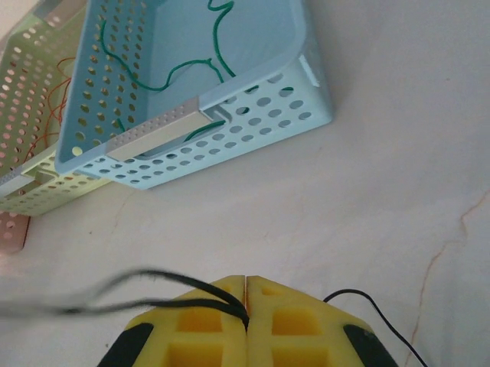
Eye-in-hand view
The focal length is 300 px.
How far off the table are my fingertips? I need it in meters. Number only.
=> 0.101
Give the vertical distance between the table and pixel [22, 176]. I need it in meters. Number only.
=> 0.080
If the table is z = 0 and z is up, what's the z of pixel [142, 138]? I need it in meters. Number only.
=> 0.081
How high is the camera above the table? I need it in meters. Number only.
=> 0.186
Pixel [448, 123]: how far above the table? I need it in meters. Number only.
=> 0.000
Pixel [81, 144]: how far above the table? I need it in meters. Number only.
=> 0.069
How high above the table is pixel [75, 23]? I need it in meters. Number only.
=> 0.042
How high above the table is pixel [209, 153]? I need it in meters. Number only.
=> 0.024
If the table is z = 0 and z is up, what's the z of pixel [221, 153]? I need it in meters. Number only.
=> 0.018
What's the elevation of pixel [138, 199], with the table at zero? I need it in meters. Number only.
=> 0.000
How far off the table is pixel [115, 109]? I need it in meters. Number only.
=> 0.041
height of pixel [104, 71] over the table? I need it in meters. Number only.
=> 0.060
